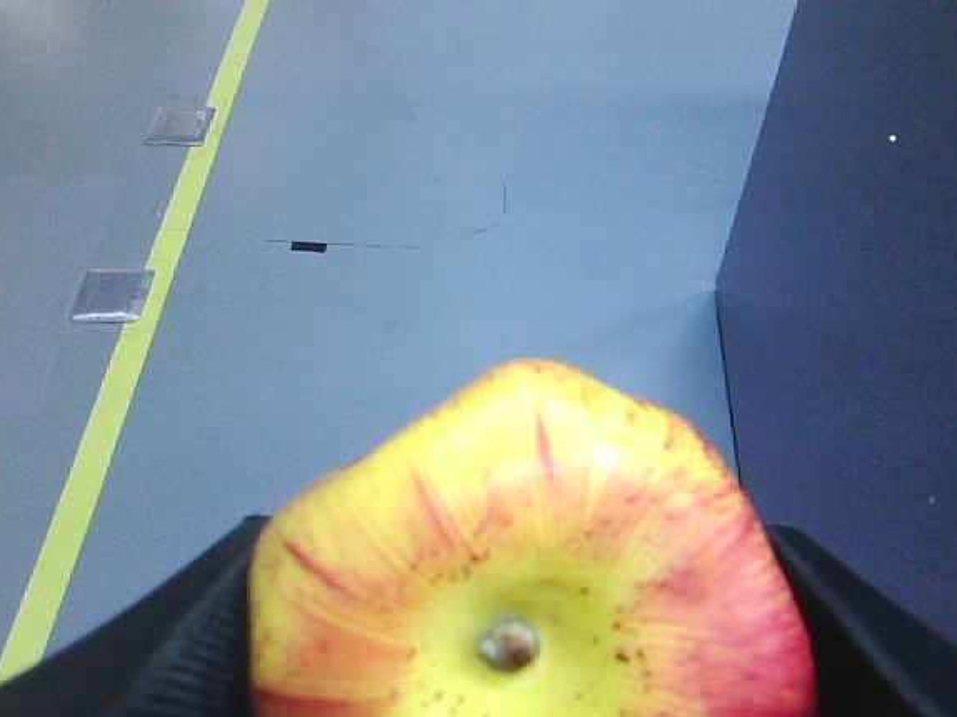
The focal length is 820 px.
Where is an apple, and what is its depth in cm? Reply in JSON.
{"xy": [532, 601], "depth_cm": 10.1}
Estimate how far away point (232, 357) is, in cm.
135.4
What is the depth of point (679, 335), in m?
1.370
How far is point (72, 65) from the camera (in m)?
1.797
